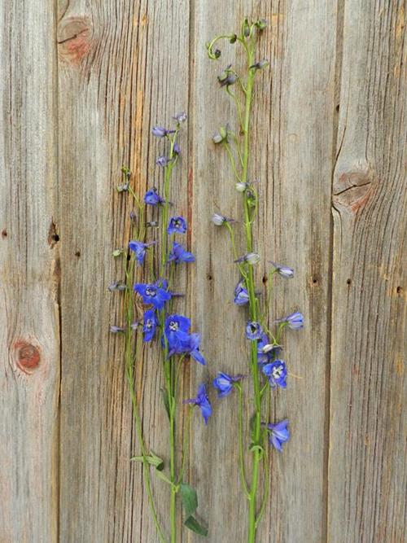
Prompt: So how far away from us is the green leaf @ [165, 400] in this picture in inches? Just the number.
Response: 33.8

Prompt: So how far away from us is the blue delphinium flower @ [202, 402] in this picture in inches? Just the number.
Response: 32.9

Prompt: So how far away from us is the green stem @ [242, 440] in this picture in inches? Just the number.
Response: 33.7

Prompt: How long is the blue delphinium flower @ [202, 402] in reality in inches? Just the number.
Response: 1.5

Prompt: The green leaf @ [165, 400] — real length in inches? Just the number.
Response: 1.3

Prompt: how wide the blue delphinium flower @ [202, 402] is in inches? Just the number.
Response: 1.0

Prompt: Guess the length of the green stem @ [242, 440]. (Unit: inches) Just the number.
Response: 4.8

